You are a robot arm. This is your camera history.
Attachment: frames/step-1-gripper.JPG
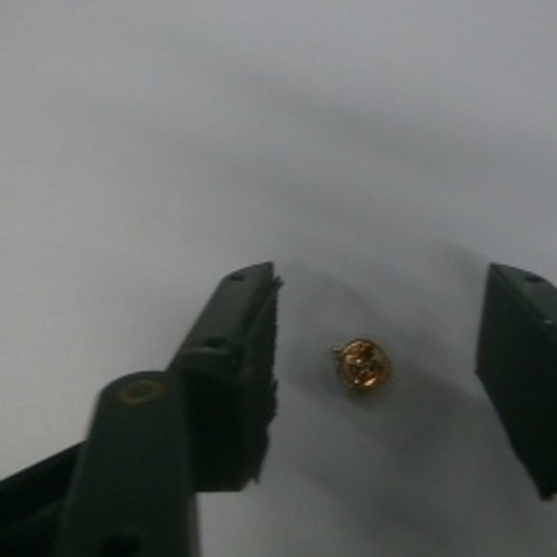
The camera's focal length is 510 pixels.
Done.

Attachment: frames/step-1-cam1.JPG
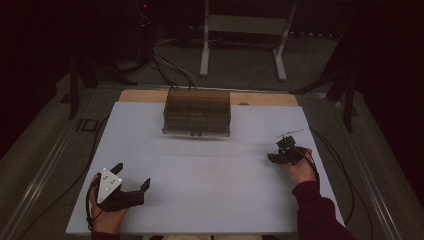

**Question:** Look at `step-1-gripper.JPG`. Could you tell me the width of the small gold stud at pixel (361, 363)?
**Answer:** 0.5 in

